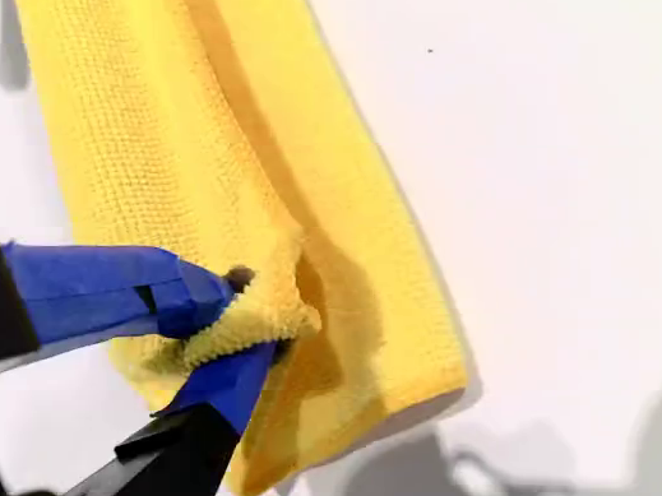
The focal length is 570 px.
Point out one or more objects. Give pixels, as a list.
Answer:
- doubled towel (160, 126)

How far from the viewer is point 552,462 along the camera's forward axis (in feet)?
0.427

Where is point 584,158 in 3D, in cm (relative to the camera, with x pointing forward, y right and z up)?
(13.3, 5.7, 2.0)

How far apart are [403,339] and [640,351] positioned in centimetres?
5.0

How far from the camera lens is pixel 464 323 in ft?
0.462

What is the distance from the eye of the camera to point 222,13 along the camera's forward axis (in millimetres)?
167

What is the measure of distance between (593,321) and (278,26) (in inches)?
4.40

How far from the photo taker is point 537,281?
13.5 cm

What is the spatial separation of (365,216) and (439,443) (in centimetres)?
5.9

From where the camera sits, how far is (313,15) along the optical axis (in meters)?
0.165

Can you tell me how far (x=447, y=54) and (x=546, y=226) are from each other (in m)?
0.051

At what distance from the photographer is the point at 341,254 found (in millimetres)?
144

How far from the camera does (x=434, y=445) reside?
14.2 centimetres

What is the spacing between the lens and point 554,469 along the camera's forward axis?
130mm

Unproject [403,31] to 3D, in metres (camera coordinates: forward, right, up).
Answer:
(0.156, 0.019, 0.057)
